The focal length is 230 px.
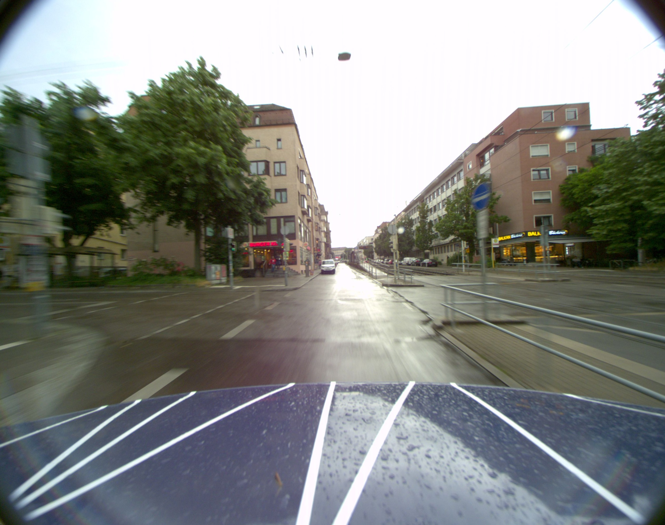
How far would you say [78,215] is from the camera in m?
17.0

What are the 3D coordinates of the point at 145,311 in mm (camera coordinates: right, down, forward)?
(-6779, 1678, 8395)

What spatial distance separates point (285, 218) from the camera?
2717 centimetres

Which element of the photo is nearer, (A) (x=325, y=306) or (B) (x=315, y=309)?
(B) (x=315, y=309)

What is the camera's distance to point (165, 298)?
38.0 feet

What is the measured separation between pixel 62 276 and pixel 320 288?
1986 centimetres

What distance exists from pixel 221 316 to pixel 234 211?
39.4 ft

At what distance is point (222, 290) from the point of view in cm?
1399

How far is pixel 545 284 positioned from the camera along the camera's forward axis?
39.9 ft

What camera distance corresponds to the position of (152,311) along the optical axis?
858 cm

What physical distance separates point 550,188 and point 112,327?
1539 inches

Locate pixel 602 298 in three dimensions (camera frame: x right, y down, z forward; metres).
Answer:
(9.53, 1.19, 8.30)

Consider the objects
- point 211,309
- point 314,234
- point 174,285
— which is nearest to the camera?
point 211,309

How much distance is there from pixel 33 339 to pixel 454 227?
35.2 metres

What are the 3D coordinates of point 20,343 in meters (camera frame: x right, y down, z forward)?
(-6.92, 1.73, 5.17)

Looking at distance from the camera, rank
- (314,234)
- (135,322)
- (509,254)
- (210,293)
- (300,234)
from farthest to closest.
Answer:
(314,234), (509,254), (300,234), (210,293), (135,322)

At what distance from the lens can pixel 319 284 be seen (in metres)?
17.1

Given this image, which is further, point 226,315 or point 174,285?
point 174,285

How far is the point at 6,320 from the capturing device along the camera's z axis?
7.70 meters

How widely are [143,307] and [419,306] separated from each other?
10.8 m

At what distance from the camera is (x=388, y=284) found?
1382 centimetres

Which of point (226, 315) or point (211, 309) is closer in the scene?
point (226, 315)

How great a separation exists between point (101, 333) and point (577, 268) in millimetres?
32456
